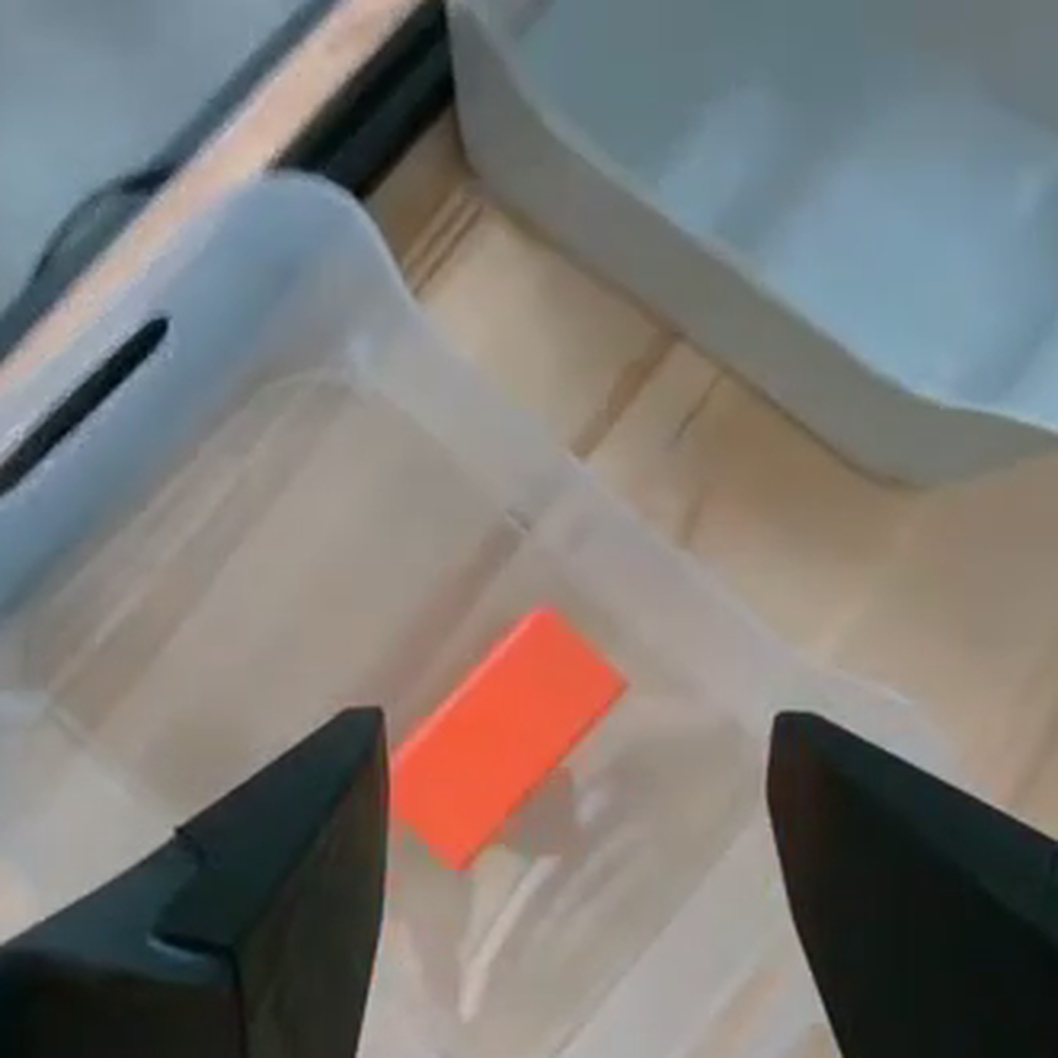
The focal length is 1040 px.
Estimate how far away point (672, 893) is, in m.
0.277
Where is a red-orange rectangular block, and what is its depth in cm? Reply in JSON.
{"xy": [474, 762], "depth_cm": 24.3}
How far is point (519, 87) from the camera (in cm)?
23.9
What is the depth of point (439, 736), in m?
0.243
